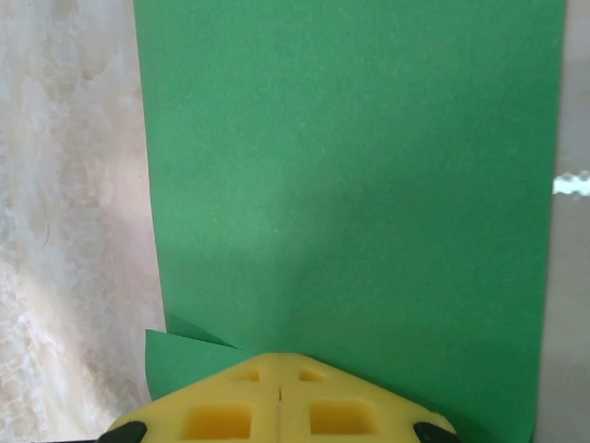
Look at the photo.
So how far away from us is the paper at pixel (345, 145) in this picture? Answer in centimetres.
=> 7 centimetres
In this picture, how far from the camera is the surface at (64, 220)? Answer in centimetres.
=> 17 centimetres
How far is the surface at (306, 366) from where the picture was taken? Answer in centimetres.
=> 8 centimetres
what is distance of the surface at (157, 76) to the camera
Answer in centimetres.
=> 11 centimetres
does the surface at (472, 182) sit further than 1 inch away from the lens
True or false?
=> true
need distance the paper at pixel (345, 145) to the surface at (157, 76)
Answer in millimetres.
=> 63 millimetres
